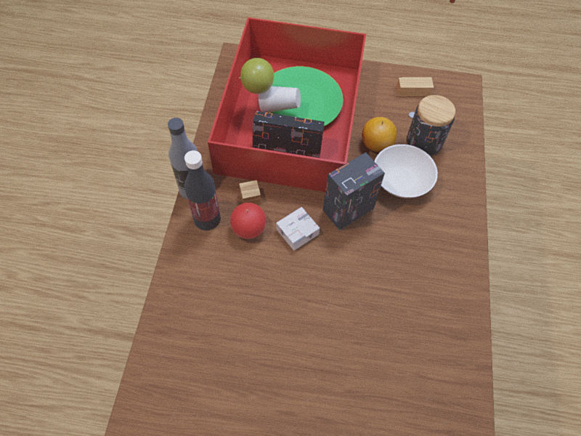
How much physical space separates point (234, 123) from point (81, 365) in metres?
1.090

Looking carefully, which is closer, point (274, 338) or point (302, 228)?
point (274, 338)

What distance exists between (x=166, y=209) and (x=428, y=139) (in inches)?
49.54

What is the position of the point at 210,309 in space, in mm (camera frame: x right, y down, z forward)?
(-162, 187, 1084)

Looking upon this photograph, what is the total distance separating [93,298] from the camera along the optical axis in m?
1.977

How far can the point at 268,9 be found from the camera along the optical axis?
109.20 inches

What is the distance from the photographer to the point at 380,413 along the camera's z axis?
992mm

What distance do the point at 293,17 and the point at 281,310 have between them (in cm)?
206.2

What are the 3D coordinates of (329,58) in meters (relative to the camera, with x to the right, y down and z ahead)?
(0.102, -0.419, 1.402)

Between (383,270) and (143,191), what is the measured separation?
1363 millimetres

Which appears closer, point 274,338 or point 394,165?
point 274,338

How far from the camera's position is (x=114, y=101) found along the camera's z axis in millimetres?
2447

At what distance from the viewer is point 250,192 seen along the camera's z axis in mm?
1178

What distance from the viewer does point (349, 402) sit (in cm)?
100.0

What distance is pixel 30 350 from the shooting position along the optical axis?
6.159ft

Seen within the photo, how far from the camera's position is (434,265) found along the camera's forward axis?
1.143 meters

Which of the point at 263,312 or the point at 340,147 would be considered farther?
the point at 340,147
